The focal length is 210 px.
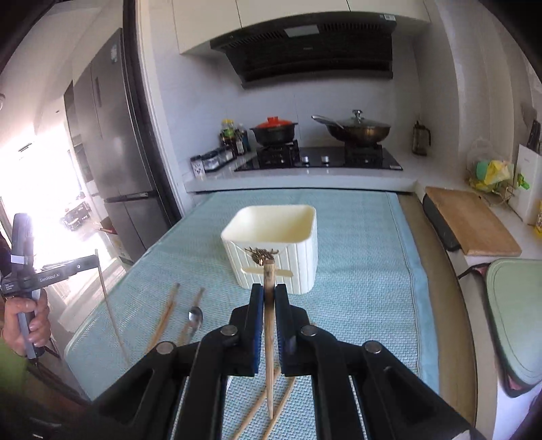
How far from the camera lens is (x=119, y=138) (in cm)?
86.0

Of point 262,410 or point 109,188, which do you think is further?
point 109,188

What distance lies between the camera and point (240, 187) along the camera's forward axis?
862 mm

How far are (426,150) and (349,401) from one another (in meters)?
1.241

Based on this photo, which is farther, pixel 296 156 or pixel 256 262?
pixel 296 156

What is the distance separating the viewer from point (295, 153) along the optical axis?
1009mm

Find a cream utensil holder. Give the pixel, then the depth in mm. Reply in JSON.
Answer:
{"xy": [274, 249], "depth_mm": 329}

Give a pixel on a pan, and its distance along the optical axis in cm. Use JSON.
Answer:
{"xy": [355, 130], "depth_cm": 72.4}

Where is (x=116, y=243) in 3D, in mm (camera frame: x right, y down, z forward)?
(-1525, 98, 1691)

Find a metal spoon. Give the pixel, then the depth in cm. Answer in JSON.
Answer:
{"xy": [194, 316], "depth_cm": 34.8}

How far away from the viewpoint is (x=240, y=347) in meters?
0.071

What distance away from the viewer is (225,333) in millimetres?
75

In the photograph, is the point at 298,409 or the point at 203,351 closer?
the point at 203,351

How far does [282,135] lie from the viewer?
3.037 feet

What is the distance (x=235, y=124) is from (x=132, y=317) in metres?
1.269

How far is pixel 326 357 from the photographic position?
0.060m

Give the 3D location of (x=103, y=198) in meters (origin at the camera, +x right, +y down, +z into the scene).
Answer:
(-1.320, -0.288, 1.278)

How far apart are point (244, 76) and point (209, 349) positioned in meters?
1.304

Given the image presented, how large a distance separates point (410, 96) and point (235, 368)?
1373 mm

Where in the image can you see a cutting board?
(470,221)

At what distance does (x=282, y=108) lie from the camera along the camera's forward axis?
3.634 ft
